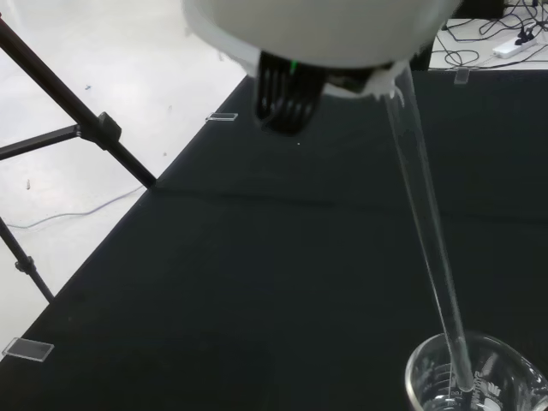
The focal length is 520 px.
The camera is 35.5 cm above the table.
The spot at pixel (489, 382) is 6.2 cm above the table.
